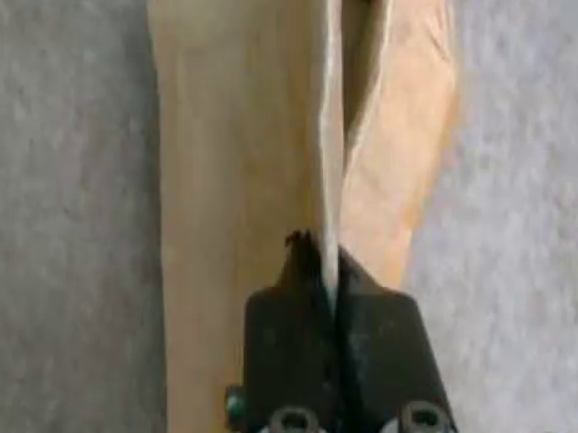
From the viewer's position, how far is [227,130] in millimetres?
148

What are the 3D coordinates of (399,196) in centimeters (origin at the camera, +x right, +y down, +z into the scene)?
(2.8, -0.4, 15.7)

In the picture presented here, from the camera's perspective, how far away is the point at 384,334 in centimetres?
11.3

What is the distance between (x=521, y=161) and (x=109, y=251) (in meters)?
0.16

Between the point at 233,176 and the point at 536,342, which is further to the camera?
the point at 536,342

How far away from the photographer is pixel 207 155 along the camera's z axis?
15.0 cm

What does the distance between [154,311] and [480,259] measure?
0.12m

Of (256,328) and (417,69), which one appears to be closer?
(256,328)

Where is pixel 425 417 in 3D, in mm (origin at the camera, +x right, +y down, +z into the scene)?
(21, 24, 94)

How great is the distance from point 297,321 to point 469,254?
0.407 feet

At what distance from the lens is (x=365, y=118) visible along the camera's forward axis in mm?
146

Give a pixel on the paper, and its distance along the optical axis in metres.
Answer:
(264,140), 0.145 metres

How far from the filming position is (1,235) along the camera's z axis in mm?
140

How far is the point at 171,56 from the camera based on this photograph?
153 millimetres

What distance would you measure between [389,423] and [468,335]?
13.6 centimetres

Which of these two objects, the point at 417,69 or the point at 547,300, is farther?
the point at 547,300

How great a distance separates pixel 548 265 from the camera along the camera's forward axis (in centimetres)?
24.4

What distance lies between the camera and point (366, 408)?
0.319 ft
